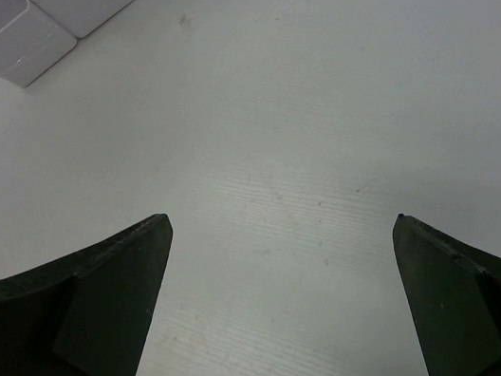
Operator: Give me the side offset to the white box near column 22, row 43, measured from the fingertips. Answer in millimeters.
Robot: Just about 281 millimeters to the left.
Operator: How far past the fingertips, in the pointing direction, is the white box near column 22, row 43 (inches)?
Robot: Something like 11.1 inches.
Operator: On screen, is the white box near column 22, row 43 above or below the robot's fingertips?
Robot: The white box near column 22, row 43 appears above the robot's fingertips in the picture.
